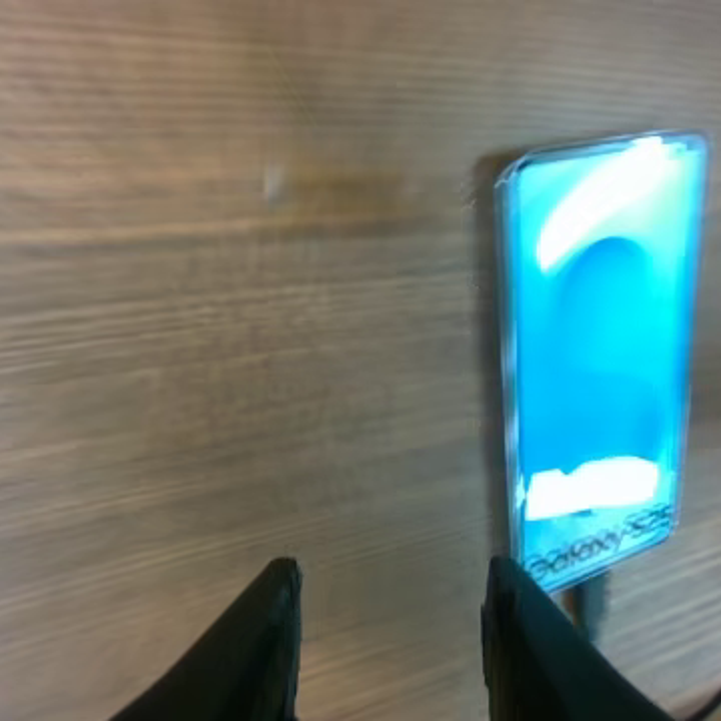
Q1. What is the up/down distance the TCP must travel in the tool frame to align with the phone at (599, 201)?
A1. 0.032 metres up

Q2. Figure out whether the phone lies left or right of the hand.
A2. Right

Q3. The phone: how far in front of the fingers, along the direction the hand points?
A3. 0.116 metres

